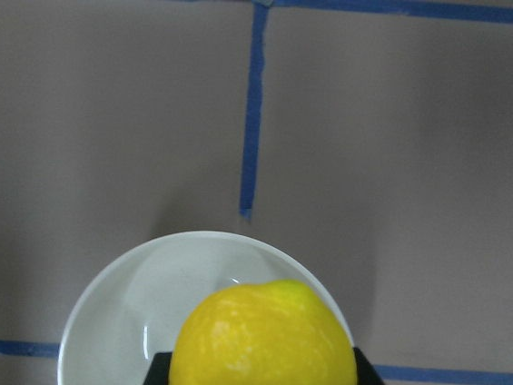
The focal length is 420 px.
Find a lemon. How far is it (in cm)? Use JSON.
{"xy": [263, 363], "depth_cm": 12.0}
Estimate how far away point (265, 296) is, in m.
0.137
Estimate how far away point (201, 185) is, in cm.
28.0
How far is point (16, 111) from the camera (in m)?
0.278
